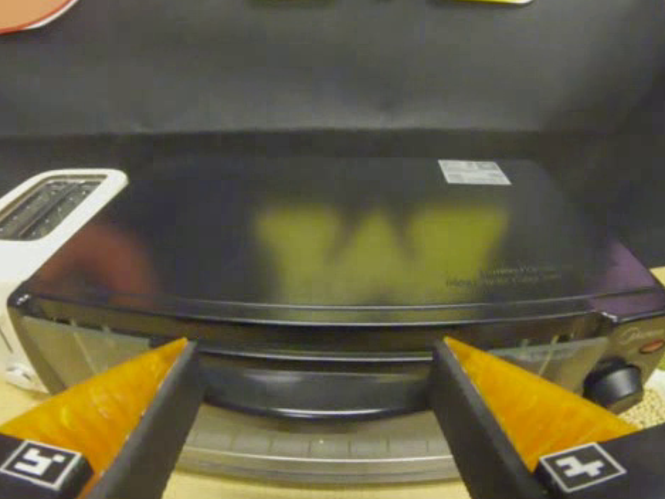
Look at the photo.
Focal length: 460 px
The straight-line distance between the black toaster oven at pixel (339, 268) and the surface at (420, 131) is 34.4 cm.
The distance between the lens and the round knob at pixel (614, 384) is 19.7 cm.
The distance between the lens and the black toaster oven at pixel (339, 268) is 22.0 cm.
